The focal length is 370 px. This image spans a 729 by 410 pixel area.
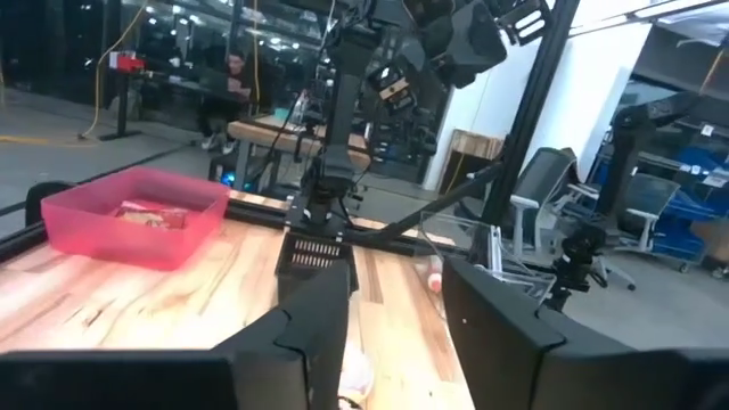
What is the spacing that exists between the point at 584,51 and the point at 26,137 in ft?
18.589

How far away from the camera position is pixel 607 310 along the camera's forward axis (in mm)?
3009

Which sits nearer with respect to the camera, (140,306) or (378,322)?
(140,306)

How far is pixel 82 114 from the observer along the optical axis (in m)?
4.462

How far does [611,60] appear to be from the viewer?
3.911 metres

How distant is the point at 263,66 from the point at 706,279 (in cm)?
605.5

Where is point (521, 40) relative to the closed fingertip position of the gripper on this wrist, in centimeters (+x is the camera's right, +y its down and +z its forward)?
(13.9, -18.1, 24.4)

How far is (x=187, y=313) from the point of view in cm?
44.5

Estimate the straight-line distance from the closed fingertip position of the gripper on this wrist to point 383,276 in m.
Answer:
0.578

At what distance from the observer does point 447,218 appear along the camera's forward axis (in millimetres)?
789

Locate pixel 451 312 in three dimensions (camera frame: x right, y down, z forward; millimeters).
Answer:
(22, 27, 97)

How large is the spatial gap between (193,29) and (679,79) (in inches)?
224.43

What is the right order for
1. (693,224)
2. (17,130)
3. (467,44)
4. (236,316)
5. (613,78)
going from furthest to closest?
(693,224)
(613,78)
(17,130)
(236,316)
(467,44)

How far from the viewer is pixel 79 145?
3.689 meters

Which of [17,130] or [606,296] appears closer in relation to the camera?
[606,296]

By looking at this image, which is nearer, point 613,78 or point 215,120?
point 613,78

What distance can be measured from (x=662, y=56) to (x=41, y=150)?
21.558ft

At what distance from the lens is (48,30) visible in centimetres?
418.8

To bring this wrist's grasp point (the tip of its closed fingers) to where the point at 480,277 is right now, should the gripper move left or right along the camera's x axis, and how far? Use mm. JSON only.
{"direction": "right", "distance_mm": 18}

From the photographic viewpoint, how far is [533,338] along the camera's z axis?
0.201 feet

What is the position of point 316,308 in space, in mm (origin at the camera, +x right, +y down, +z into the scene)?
(-10, 20, 73)

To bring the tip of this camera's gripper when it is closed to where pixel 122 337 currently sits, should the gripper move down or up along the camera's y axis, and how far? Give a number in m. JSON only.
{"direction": "down", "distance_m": 0.117}

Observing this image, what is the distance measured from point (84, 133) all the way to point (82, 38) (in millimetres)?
1206

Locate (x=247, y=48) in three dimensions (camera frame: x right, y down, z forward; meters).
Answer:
(-1.357, -1.823, 4.179)

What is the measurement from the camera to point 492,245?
0.770 m

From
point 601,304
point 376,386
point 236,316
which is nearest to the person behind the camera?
point 376,386

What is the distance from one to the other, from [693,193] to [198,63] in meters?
5.958
